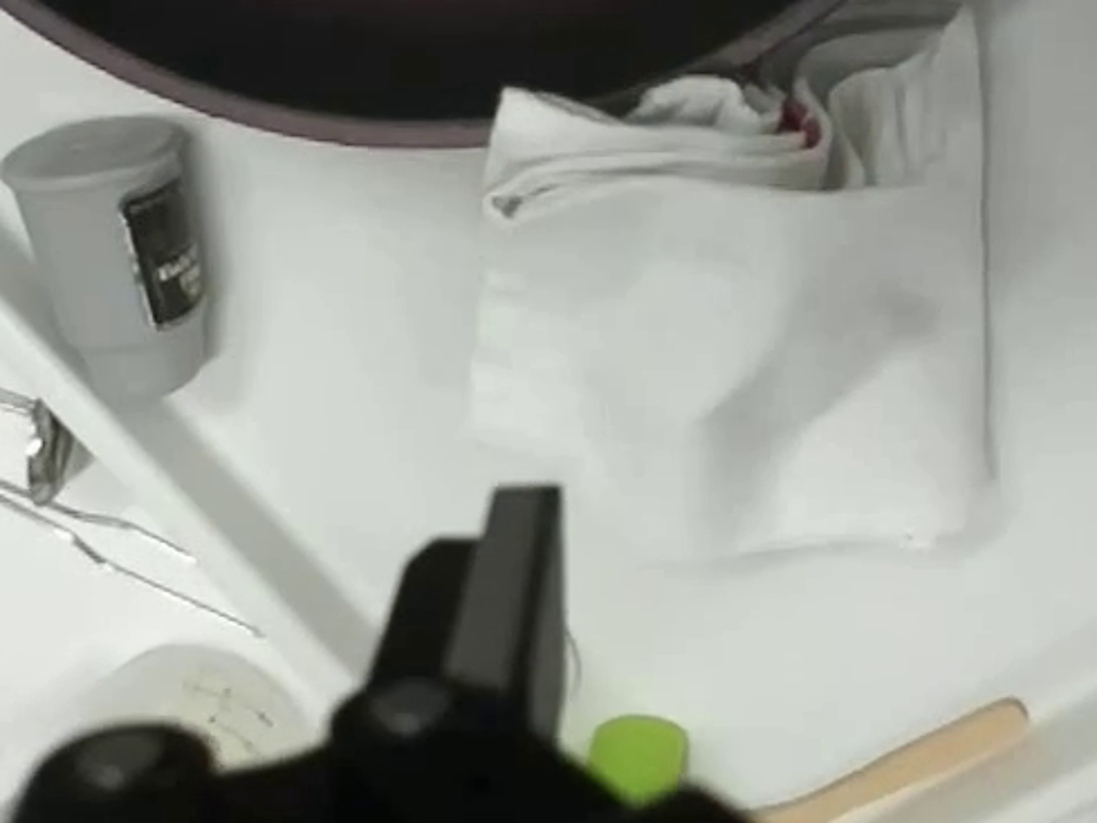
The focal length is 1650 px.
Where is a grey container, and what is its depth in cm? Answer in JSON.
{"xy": [95, 173], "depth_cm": 41.9}
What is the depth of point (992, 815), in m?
0.477
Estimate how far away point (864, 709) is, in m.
0.488
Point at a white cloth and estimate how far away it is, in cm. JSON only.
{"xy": [732, 241], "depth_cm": 35.6}
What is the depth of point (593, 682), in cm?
49.5
